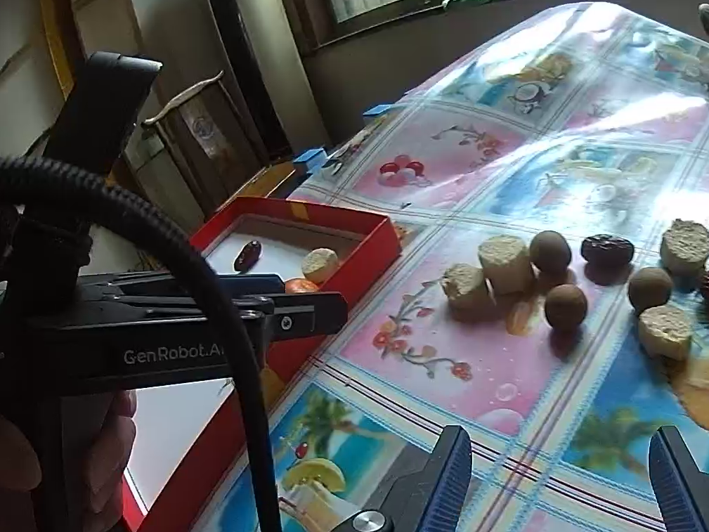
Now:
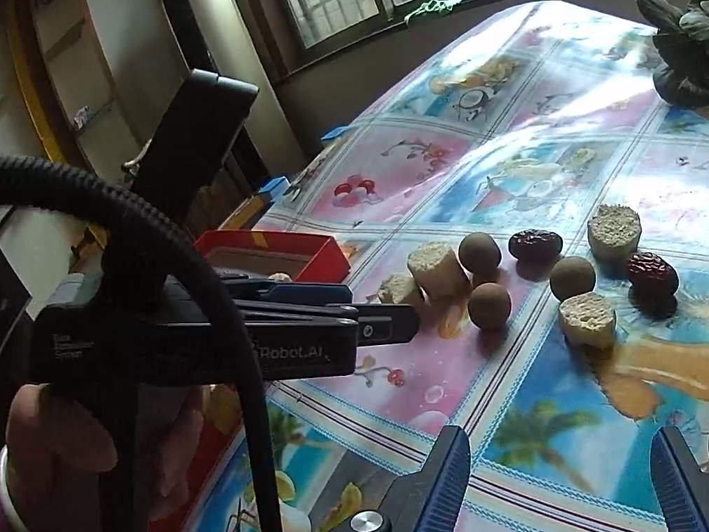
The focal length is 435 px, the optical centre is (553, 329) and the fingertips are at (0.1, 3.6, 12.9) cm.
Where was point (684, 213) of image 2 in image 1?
out of view
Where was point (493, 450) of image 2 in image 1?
[572, 453]
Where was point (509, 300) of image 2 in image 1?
[586, 303]
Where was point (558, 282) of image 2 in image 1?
[638, 291]
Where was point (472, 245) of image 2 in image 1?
[544, 243]
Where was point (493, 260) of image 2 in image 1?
[564, 260]
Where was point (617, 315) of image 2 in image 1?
[693, 330]
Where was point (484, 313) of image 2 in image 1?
[560, 315]
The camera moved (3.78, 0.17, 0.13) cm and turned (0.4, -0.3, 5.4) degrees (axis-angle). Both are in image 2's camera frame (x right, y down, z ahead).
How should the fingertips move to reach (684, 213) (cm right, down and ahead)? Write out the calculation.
In image 1: out of view, so can't triangulate
Depth by eye ~ 24.6 cm
Right of the camera ~ 7.8 cm
Down from the camera ~ -7.0 cm
From the fingertips = (right, down, depth) - fingertips = (7.8, -7.0, 24.6) - (0.1, 3.6, 12.9) = (7.7, -10.6, 11.7) cm
Between the fingers? no
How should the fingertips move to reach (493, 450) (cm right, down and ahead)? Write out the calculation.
In image 1: (572, 453)
Lens distortion: small
With the camera's turn undone = (572, 453) rotated by (-0.4, 0.3, -5.4) degrees = (586, 454)
Shift in x = 586 - 493 = 93 px
Pixels from centre = 586 - 553 = 33 px
Depth = (focal length * move right - pixels from centre * move ahead) / shift = (435 * 3.78 - 33 * 0.13) / 93 = (1644.3 - 4.29) / 93 = 1640.01 / 93 = 17.6 cm
Right of the camera ~ -2.5 cm
Down from the camera ~ 5.1 cm
From the fingertips = (right, down, depth) - fingertips = (-2.5, 5.1, 17.6) - (0.1, 3.6, 12.9) = (-2.6, 1.5, 4.7) cm
Between the fingers? no
